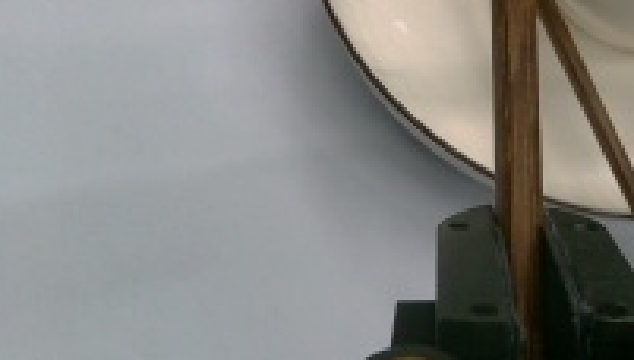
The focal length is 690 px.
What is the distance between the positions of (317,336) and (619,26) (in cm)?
12.8

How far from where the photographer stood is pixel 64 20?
22.5cm

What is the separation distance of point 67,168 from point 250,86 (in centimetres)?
5.7

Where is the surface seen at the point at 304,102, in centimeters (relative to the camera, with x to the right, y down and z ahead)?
(-0.3, -2.3, 22.1)

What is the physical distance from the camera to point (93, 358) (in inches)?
7.09

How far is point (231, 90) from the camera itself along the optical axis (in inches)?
8.66

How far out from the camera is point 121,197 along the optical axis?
0.201m

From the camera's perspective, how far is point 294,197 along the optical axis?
0.205 m

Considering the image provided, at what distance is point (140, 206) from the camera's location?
20.0cm

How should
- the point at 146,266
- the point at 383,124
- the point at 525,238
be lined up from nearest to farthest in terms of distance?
1. the point at 525,238
2. the point at 146,266
3. the point at 383,124

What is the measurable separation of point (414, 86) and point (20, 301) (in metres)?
0.125

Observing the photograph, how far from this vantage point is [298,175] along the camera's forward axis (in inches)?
8.21

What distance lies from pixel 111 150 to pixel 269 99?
0.047 m

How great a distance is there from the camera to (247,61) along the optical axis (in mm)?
225

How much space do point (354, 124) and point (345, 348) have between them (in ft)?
0.234

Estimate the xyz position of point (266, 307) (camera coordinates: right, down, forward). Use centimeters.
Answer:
(-1.3, 3.5, 18.9)

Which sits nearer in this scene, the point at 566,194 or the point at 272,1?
the point at 566,194

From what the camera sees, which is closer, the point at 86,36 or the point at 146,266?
the point at 146,266

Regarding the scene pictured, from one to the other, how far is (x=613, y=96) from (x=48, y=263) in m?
0.182

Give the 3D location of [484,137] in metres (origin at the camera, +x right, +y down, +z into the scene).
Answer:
(0.052, -0.013, 0.212)

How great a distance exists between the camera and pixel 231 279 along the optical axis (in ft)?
0.631

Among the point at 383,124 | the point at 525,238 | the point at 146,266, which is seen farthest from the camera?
the point at 383,124

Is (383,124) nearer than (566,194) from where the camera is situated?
No
